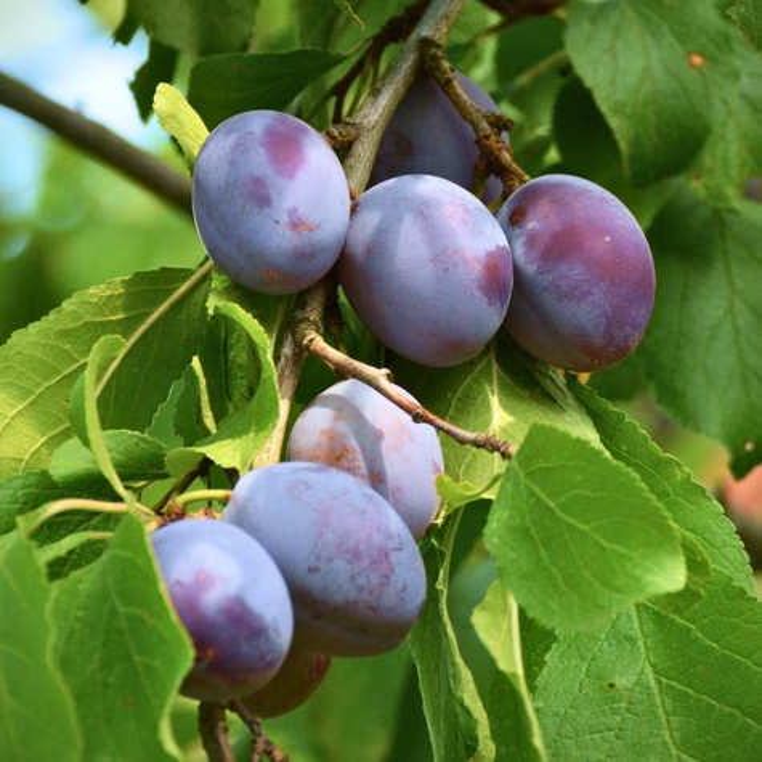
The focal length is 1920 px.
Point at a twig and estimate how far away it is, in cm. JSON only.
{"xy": [398, 398], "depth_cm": 34.4}
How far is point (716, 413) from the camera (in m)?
0.488
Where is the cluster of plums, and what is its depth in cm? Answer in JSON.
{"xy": [427, 236], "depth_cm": 37.7}
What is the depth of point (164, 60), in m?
0.539
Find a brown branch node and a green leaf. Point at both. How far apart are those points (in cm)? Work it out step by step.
Brown branch node: at (477, 119), depth ≈ 42.6 cm
Green leaf: at (671, 488), depth ≈ 40.2 cm
Offset across the image ≈ 9.0 cm
Depth offset = 42.6 - 40.2 = 2.4 cm
Total distance = √(offset across the image² + depth offset²) = √(9.0² + 2.4²) = 9.3 cm
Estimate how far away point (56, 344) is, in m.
0.426
